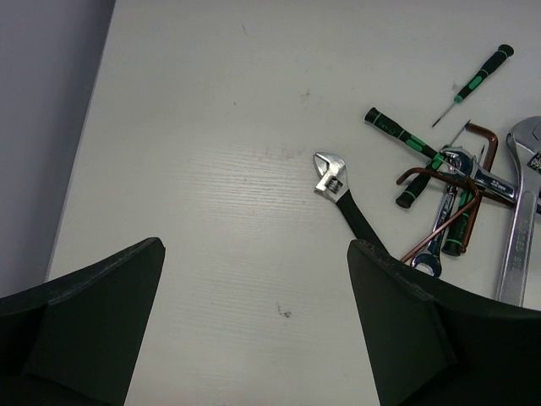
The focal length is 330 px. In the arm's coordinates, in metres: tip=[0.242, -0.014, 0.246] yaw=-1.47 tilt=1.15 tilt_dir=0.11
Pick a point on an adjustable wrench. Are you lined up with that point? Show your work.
Adjustable wrench: pixel (331, 186)
Where the gripper would land if it went straight down: (267, 277)
Gap right in the image ≈ 0.075 m
Gap up in the image ≈ 0.103 m
Image right, in the arm's axes = (cos(yaw), sin(yaw)) = (cos(-1.47), sin(-1.47)) = (0.101, -0.995)
Image up, in the arm's axes = (-sin(yaw), cos(yaw)) = (0.995, 0.101)
Move = gap right × image right + gap up × image up = 0.075 × (0.101, -0.995) + 0.103 × (0.995, 0.101) = (0.110, -0.064) m
Goal = tip + move = (0.242, -0.014) + (0.110, -0.064) = (0.352, -0.078) m
Distance to move = √(0.110² + (-0.064)²) = 0.127 m
Lined up (within 0.02 m)? 0.127 ≥ 0.02, so no
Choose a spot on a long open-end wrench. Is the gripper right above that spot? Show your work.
Long open-end wrench: pixel (522, 139)
Where the gripper would land if it went straight down: (267, 277)
Gap right in the image ≈ 0.289 m
Gap up in the image ≈ 0.149 m
Image right, in the arm's axes = (cos(yaw), sin(yaw)) = (cos(-1.47), sin(-1.47)) = (0.101, -0.995)
Image up, in the arm's axes = (-sin(yaw), cos(yaw)) = (0.995, 0.101)
Move = gap right × image right + gap up × image up = 0.289 × (0.101, -0.995) + 0.149 × (0.995, 0.101) = (0.177, -0.273) m
Goal = tip + move = (0.242, -0.014) + (0.177, -0.273) = (0.419, -0.287) m
Distance to move = √(0.177² + (-0.273)²) = 0.325 m
Lined up (within 0.02 m)? 0.325 ≥ 0.02, so no
